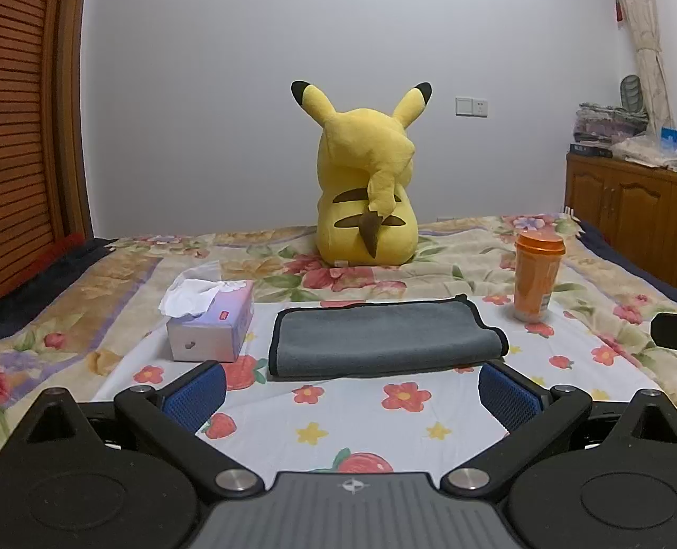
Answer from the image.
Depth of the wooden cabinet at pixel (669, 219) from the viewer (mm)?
Depth: 1112 millimeters.
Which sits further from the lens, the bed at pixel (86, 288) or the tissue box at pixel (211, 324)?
That would be the bed.
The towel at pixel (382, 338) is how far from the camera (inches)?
Estimated at 19.9 inches.
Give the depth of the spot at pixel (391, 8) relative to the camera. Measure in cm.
Maybe 153.2 centimeters.
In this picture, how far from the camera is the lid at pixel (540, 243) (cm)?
51.8 centimeters.
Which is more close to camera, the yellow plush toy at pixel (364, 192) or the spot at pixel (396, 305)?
The spot at pixel (396, 305) is nearer.
